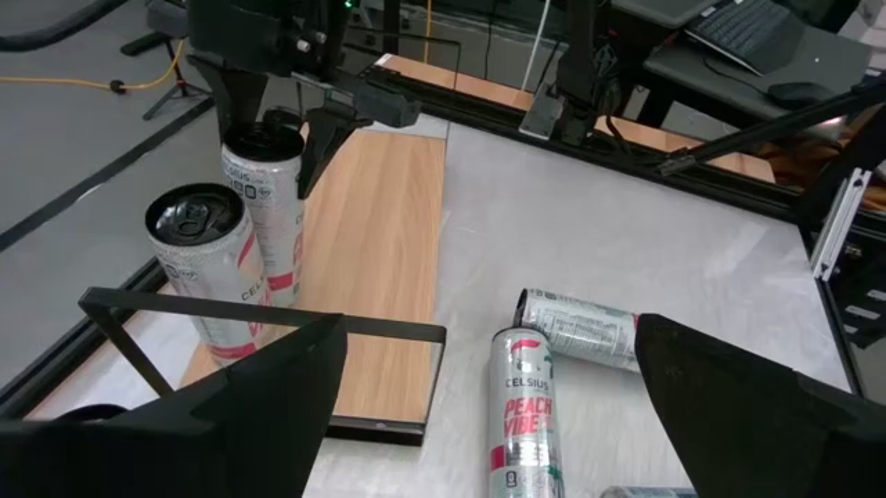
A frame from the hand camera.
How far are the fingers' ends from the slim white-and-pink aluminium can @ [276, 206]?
0.259 m
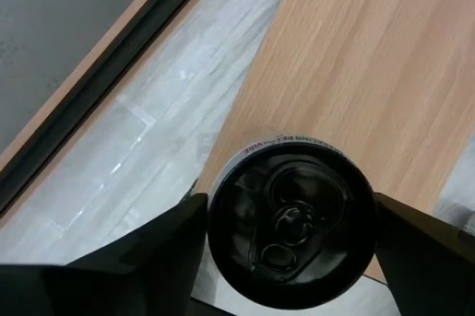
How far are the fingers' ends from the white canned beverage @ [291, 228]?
0.017 m
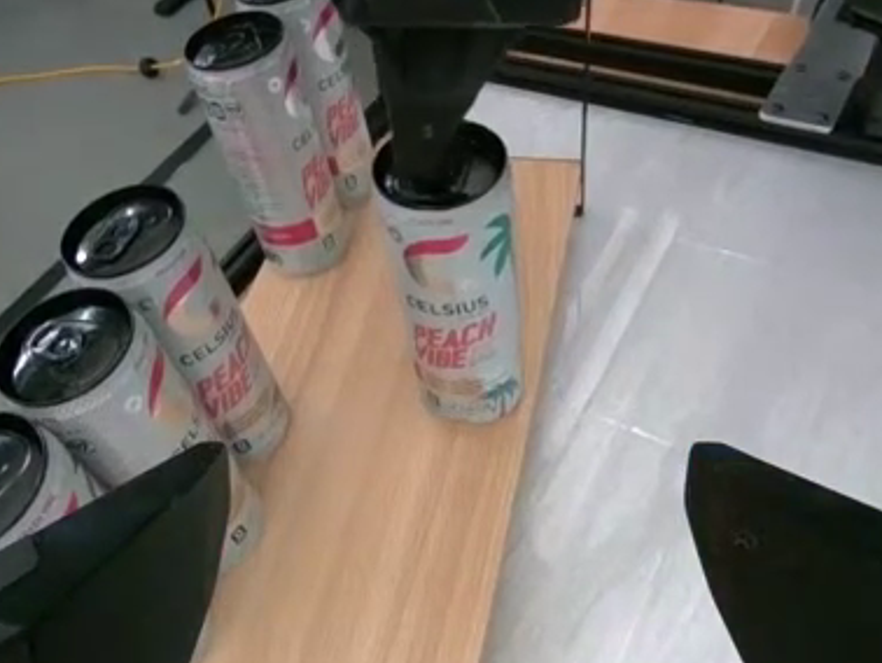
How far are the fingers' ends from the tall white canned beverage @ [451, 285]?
0.213 m
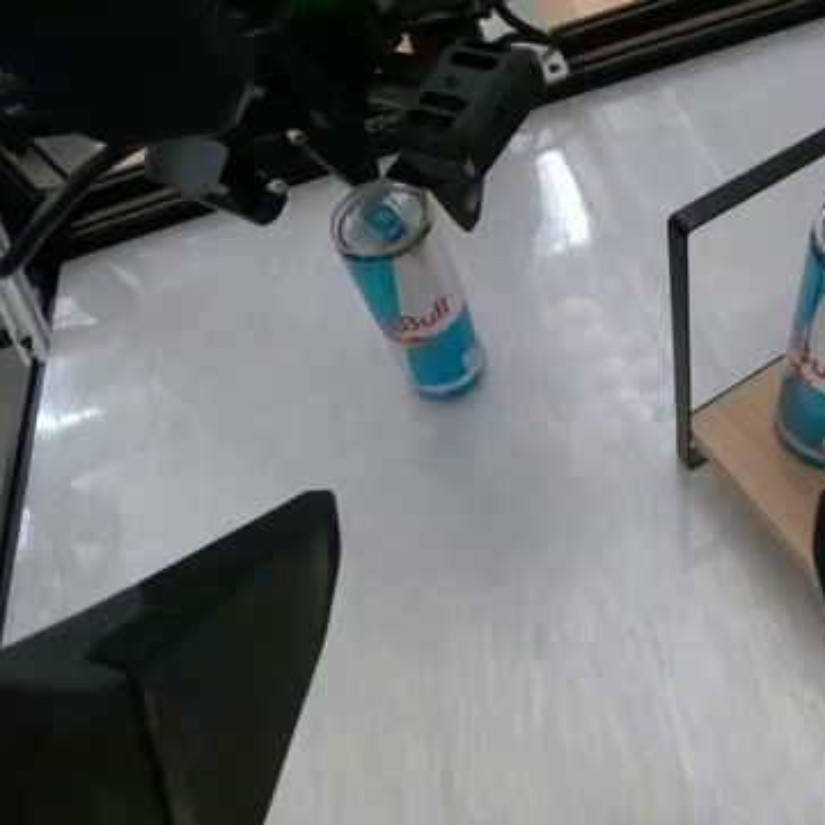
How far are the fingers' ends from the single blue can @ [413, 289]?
0.285 m
